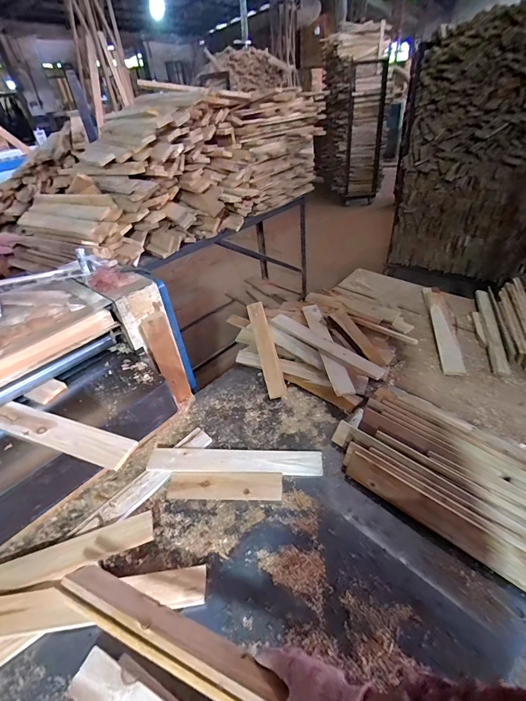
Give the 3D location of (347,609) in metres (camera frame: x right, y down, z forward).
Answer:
(0.171, 0.522, 0.668)

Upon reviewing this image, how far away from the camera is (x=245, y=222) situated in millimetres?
1698

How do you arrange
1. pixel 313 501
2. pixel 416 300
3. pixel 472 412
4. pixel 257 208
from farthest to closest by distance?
1. pixel 257 208
2. pixel 416 300
3. pixel 472 412
4. pixel 313 501

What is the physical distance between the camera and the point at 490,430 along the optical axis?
3.019 feet

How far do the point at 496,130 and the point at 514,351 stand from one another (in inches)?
68.52

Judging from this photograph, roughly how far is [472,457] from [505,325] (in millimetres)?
601

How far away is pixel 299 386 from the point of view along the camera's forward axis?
1.16 m

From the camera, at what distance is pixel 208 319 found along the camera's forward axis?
2643 mm

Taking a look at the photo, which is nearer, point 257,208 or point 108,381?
point 108,381

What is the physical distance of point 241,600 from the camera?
27.55 inches

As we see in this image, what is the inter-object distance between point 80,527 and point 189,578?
32.1 centimetres

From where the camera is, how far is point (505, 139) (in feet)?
6.44

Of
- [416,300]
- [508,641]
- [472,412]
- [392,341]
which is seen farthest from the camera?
[416,300]

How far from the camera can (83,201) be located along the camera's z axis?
1435 millimetres

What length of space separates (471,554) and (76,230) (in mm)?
1701

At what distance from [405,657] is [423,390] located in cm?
69.4

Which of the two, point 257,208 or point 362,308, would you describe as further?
point 257,208

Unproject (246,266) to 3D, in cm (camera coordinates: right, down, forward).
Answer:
(-11.8, -63.1, 248.9)

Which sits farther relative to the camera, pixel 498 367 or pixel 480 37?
pixel 480 37

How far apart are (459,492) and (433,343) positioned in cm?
60.6

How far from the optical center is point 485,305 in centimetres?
130.2

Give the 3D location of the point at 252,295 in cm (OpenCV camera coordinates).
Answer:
(-7.7, -40.6, 243.5)

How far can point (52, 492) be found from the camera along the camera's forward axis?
0.73 meters
